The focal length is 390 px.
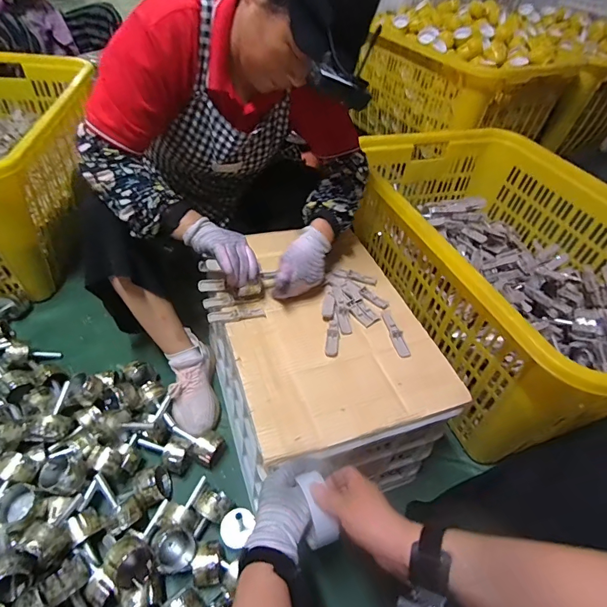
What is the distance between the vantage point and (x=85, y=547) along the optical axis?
63.1cm

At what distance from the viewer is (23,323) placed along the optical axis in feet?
3.400

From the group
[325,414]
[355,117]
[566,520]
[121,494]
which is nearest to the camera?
[566,520]

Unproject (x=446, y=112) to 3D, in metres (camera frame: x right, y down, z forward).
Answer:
(0.522, -0.697, 1.442)

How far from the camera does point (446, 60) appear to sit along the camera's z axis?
1.326 meters

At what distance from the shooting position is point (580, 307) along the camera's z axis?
37.86 inches

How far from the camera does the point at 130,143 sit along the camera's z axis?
666 millimetres

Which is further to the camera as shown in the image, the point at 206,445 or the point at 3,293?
the point at 3,293

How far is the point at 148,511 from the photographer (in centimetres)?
69.9

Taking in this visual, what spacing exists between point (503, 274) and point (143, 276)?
0.882 metres

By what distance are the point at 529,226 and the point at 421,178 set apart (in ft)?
1.182

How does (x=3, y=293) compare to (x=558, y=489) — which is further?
(x=3, y=293)

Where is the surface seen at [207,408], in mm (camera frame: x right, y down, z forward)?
(-205, 225, 843)

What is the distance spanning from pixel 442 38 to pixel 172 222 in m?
1.310

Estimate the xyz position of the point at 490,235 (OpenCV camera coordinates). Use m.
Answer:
(0.546, -0.197, 1.150)

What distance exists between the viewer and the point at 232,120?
72.3cm

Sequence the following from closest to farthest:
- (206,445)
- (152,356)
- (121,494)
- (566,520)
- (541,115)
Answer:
(566,520)
(121,494)
(206,445)
(152,356)
(541,115)

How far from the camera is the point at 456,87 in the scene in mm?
1345

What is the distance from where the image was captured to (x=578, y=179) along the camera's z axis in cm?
103.9

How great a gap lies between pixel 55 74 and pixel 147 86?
1095mm

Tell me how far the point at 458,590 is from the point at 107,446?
0.637m

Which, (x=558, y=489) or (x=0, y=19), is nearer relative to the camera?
(x=558, y=489)

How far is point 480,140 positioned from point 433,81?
0.379m
